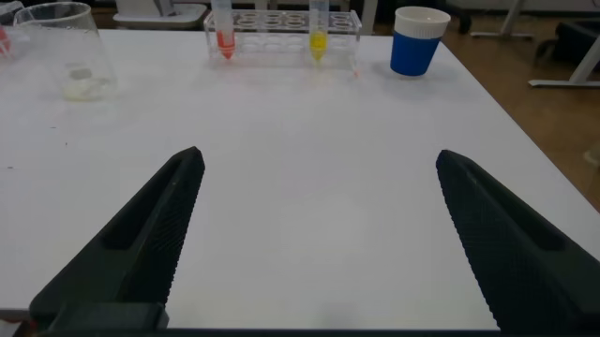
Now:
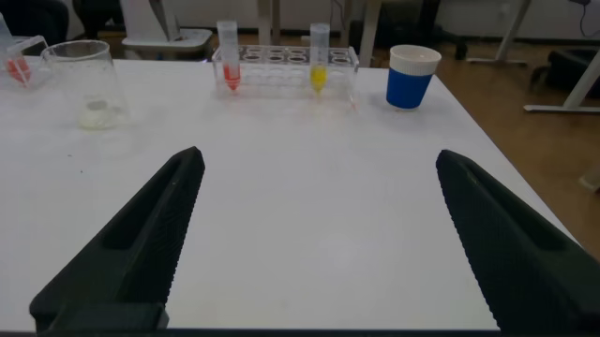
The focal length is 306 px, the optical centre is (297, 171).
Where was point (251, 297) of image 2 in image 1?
[249, 272]
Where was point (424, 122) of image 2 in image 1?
[430, 90]
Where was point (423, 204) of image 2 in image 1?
[431, 174]
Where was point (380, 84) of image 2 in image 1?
[383, 53]
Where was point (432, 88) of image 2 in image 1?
[439, 55]
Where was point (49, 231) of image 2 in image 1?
[31, 206]
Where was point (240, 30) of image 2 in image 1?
[235, 3]
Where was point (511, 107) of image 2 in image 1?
[515, 82]
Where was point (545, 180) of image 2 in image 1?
[548, 156]
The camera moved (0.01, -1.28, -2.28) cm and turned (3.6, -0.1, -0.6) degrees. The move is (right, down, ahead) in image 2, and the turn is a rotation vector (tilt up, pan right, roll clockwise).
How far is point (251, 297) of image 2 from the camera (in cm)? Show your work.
In image 1: (249, 272)
Lens distortion: small
Corrected for the turn = (249, 272) rotated by (-3.6, 0.1, 0.6) degrees = (247, 293)
Shift in x = 247 − 251 = -4 px, too small to triangulate
Depth ≈ 26.4 cm
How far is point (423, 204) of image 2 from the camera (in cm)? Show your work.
In image 1: (431, 174)
Lens distortion: small
Corrected for the turn = (431, 174) rotated by (-3.6, 0.1, 0.6) degrees = (432, 195)
Shift in x = 432 − 423 = 9 px, too small to triangulate
Depth ≈ 35.6 cm
